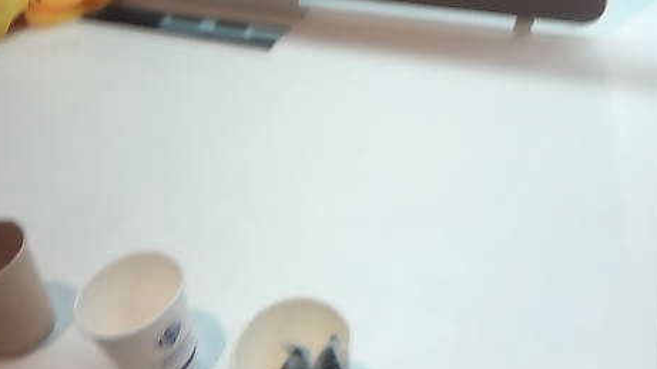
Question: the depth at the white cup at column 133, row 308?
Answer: Approximately 46.2 centimetres.

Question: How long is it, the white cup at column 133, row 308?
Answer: 9.5 centimetres, roughly.

